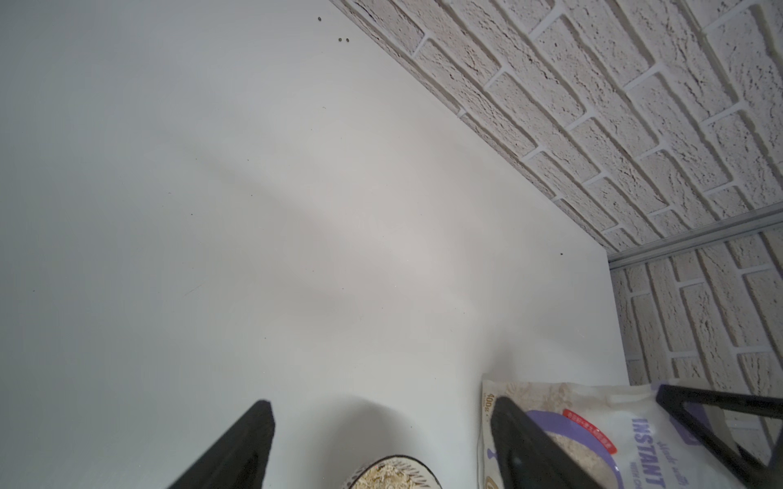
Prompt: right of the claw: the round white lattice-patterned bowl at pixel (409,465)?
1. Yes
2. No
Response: 1

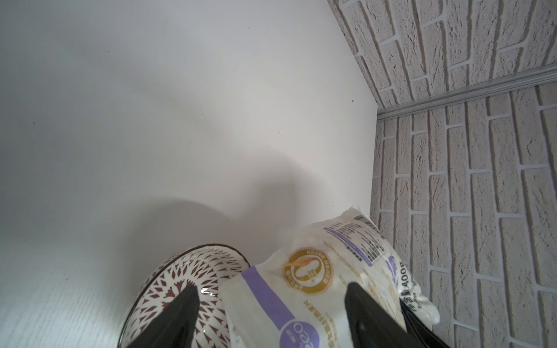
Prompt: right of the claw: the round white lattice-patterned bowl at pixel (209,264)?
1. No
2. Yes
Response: 1

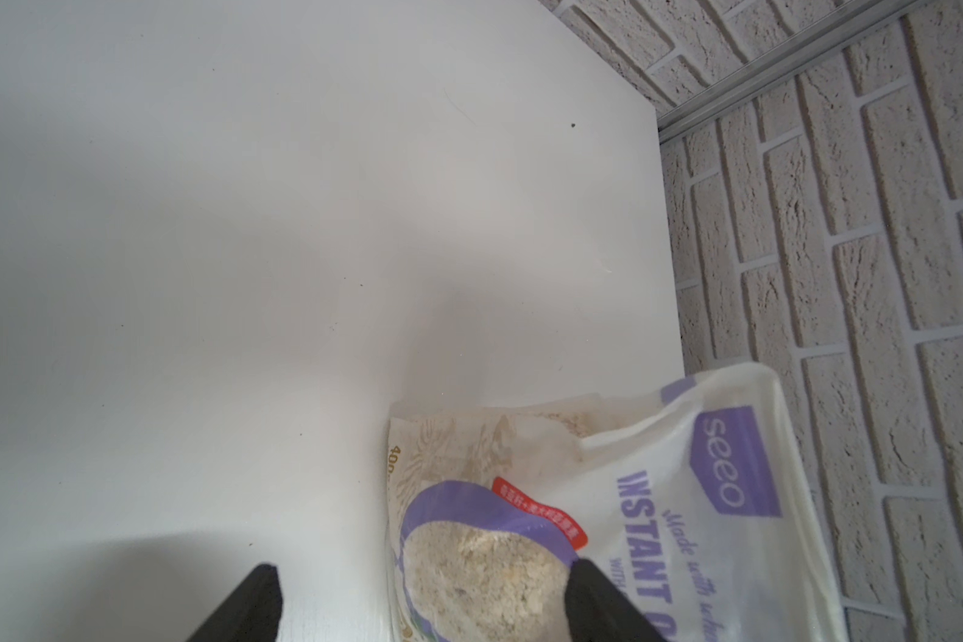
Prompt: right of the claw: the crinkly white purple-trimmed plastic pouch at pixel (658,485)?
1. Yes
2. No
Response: 1

